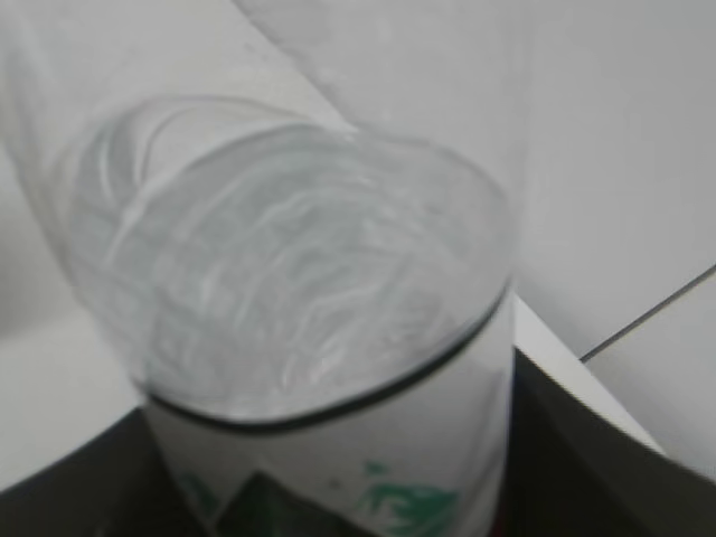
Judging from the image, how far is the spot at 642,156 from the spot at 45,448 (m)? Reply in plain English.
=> I'd say 0.309 meters.
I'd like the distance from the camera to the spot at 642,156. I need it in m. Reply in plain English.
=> It's about 0.304 meters away.
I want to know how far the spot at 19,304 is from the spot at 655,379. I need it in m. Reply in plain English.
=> About 0.341 meters, straight-line.
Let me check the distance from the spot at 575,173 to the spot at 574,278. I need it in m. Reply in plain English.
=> They're about 0.067 meters apart.
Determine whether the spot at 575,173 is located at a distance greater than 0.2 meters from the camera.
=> yes
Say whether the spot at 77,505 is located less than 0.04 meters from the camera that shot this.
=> no
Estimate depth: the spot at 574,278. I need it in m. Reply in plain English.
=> Close to 0.348 meters.
